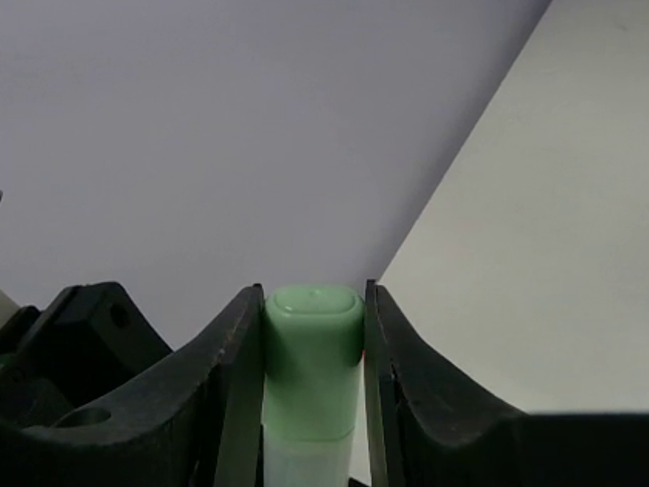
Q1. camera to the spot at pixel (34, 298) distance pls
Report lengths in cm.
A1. It's 56.8 cm away.

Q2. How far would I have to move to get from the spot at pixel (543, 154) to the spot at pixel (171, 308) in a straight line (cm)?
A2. 38.4 cm or so.

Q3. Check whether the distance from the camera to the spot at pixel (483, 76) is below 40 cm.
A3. Nope

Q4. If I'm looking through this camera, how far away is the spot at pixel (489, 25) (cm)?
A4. Estimated at 65.3 cm.

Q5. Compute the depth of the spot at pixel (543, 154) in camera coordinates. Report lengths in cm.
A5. The spot at pixel (543, 154) sits about 53.3 cm away.

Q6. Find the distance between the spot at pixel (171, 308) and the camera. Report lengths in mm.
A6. Around 616 mm.

